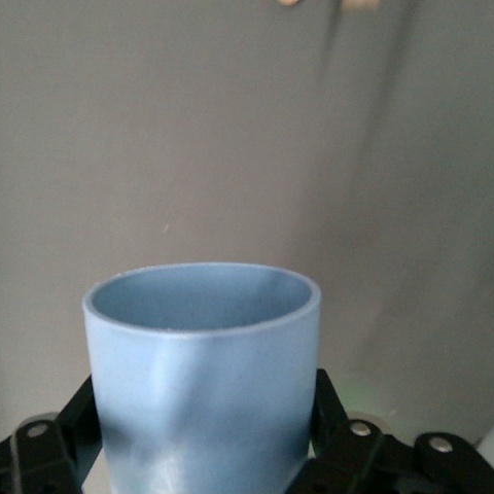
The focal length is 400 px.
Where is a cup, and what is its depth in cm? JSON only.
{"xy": [203, 349], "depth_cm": 9.6}
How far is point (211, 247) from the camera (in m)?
0.57
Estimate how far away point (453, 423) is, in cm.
78.5
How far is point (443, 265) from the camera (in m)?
0.57
